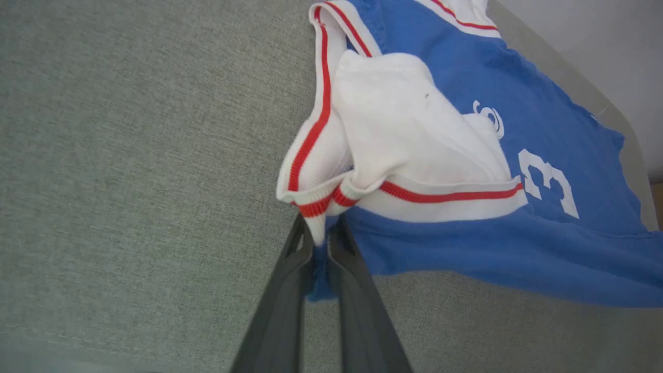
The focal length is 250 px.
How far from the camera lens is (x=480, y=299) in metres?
0.201

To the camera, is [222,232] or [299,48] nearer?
[222,232]

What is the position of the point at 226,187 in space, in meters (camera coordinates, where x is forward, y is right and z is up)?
(0.147, -0.059, -0.005)

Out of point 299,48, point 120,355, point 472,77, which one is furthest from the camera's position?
point 472,77

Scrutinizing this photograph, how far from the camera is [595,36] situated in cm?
47.8

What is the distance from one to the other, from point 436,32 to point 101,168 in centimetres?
24.8

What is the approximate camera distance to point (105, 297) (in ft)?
0.403

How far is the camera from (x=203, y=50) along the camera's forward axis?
0.151 metres

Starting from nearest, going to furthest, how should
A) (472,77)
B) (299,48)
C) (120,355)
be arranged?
(120,355)
(299,48)
(472,77)

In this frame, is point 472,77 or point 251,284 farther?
point 472,77

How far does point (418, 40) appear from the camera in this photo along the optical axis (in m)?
0.197

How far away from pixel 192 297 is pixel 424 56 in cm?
22.4

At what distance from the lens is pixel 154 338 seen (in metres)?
0.129

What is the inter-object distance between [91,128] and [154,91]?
3.6 cm

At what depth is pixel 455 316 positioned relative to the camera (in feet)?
0.635

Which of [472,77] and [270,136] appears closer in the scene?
[270,136]

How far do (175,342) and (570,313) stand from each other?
343mm

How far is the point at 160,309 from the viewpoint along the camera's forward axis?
0.130 metres

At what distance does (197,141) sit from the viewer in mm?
144

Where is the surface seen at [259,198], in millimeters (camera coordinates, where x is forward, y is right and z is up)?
(152, -41, -11)

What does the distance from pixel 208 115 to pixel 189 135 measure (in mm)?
16

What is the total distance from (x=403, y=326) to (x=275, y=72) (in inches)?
7.66

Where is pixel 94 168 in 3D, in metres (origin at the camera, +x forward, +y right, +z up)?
(0.127, -0.119, 0.006)
